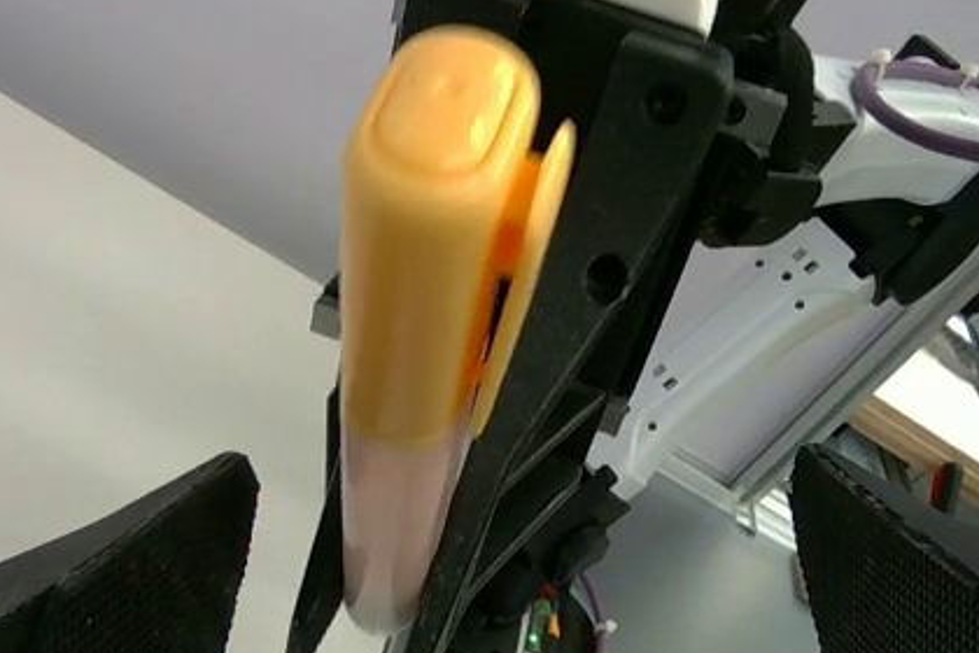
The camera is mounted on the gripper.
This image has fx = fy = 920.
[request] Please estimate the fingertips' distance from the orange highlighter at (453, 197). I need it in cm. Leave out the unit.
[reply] 8.2
